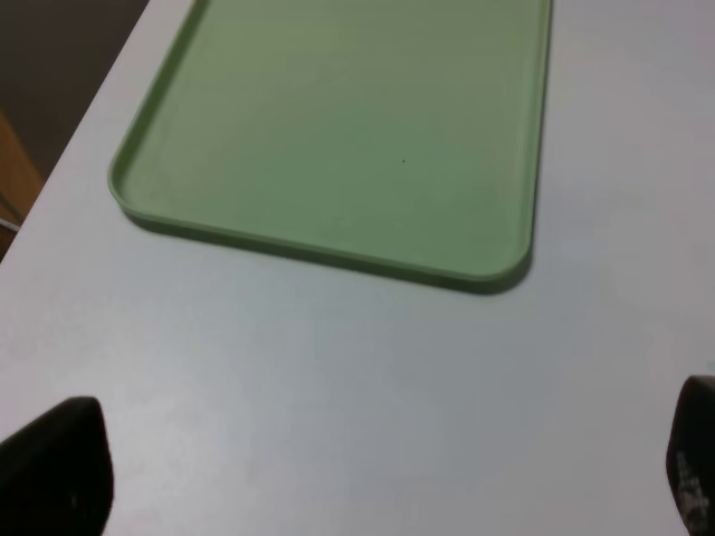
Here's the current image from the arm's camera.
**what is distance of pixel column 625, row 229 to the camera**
43 cm

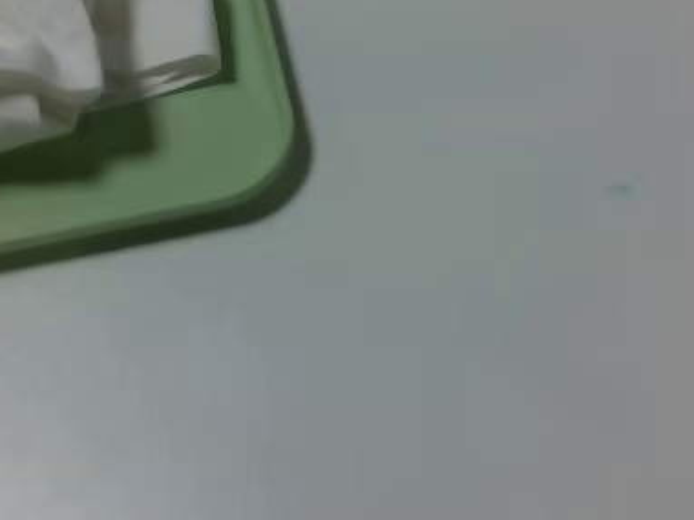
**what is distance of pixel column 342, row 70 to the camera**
44 cm

